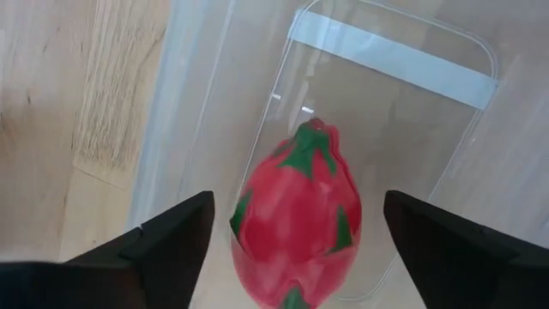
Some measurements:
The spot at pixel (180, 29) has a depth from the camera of 0.121 metres.
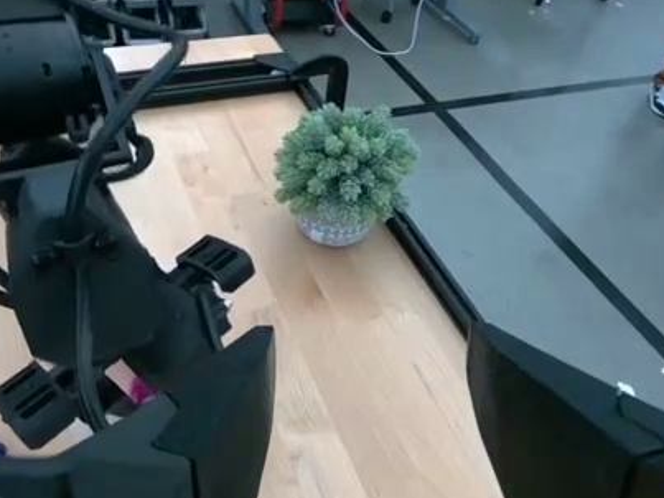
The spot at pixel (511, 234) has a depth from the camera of 1.917 metres.
